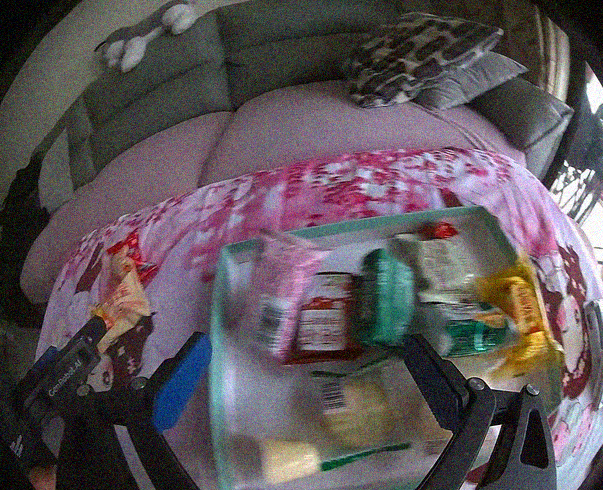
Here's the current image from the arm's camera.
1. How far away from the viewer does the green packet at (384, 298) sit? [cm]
14.7
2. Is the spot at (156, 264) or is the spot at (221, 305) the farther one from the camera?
spot at (156, 264)
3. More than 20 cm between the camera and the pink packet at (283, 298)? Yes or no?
No.
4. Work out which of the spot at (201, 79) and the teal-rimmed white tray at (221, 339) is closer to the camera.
teal-rimmed white tray at (221, 339)
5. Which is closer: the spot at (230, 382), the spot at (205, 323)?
spot at (230, 382)
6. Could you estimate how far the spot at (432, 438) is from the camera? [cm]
9.7
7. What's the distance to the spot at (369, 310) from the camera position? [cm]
14.8
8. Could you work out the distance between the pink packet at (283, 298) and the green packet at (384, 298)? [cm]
6.8
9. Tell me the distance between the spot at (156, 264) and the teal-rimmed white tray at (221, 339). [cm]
15.4
